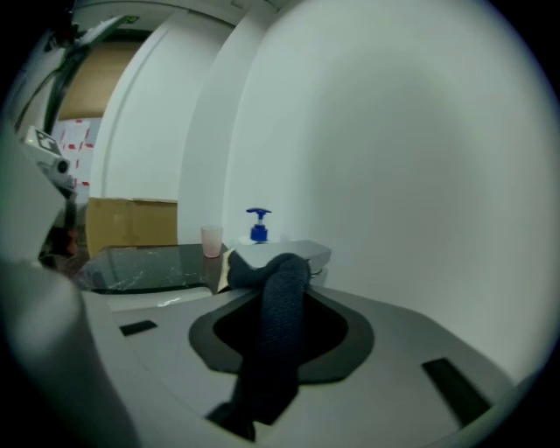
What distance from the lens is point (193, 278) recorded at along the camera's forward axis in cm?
28.6

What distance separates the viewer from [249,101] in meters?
0.429

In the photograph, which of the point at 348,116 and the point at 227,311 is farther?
the point at 348,116

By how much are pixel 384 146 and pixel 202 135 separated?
649 millimetres

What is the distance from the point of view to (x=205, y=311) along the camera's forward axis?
5.7cm

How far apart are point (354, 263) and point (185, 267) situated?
421mm

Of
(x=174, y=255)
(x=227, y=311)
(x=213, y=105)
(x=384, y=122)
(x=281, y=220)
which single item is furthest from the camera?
(x=213, y=105)

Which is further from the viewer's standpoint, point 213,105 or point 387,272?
point 213,105

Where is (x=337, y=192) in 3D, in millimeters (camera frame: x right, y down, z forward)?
(83, -43, 185)

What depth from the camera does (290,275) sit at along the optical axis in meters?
0.087

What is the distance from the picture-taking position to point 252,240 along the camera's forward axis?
0.724ft

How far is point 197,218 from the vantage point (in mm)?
531

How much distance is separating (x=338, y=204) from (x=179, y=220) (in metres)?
0.602

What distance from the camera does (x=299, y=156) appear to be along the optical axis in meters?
0.241

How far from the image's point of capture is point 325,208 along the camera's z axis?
202 mm

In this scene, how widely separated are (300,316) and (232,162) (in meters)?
0.592

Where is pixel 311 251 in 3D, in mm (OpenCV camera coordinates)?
(29, 30, 127)
